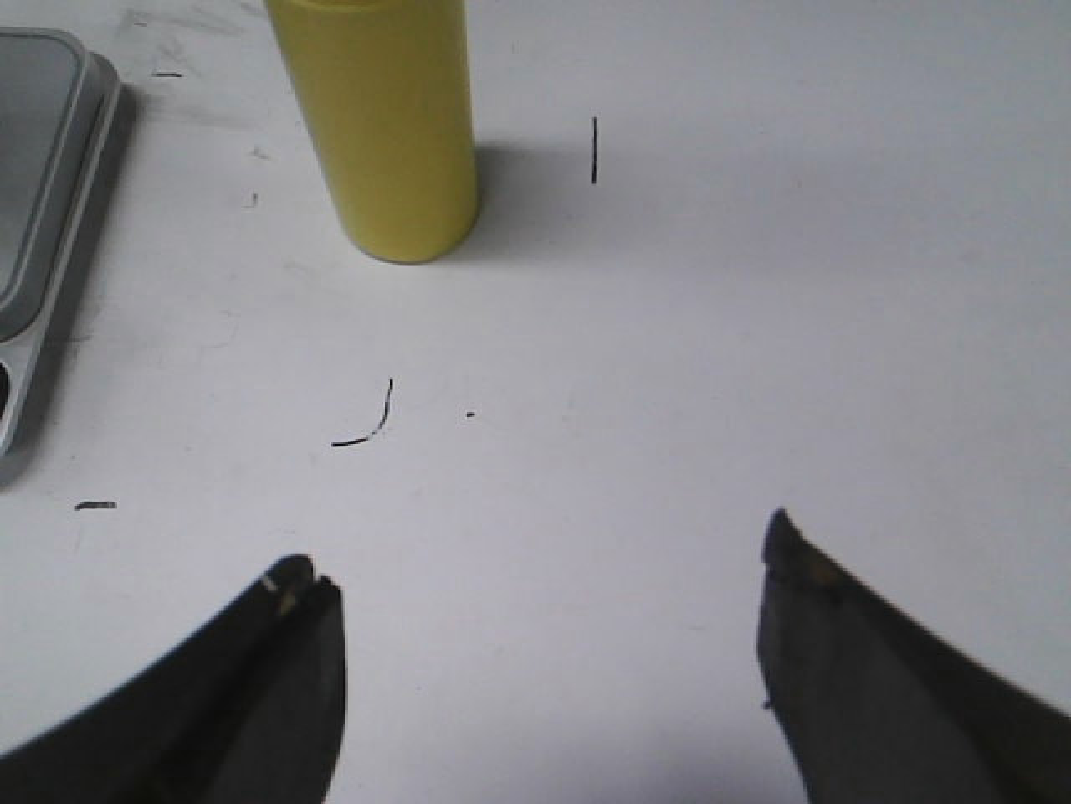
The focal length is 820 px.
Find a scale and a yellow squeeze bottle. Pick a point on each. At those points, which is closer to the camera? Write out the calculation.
Scale: pixel (64, 104), depth ~ 34.8 cm
Yellow squeeze bottle: pixel (377, 67), depth ~ 26.0 cm
Comparison: 26.0 < 34.8
Closer to the camera: yellow squeeze bottle
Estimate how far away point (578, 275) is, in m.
0.37
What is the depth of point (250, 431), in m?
0.33
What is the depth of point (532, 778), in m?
0.29
